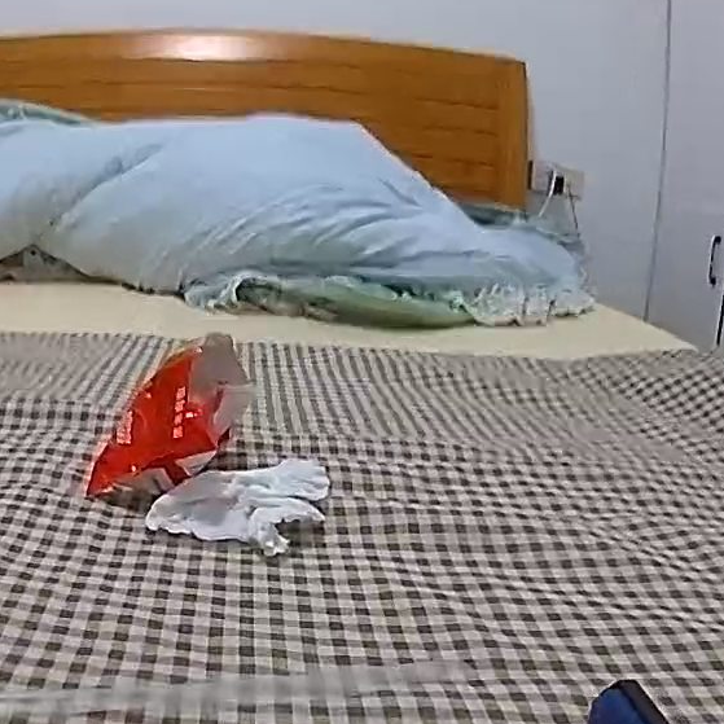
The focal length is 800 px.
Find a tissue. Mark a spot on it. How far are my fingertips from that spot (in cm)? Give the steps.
Where the fingertips would meet: pixel (287, 690), depth: about 12.9 cm
Tissue: pixel (244, 507), depth: about 42.1 cm
Forward = object depth - fingertip depth = 42.1 - 12.9 = 29.2 cm
Right of the fingertips: about -2.0 cm
Down from the fingertips: about -1.7 cm
Distance = sqrt(forward^2 + right^2 + down^2) = sqrt(29.2^2 + (-2.0)^2 + (-1.7)^2) = 29.3 cm
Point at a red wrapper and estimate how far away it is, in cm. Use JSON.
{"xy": [172, 422], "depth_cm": 44.1}
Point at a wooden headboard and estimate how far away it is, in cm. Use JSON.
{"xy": [198, 86], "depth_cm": 182.9}
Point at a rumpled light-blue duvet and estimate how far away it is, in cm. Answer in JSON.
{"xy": [211, 209], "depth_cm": 118.6}
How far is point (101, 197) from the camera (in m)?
1.32
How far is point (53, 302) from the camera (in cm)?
121.3
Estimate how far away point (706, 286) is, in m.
1.74
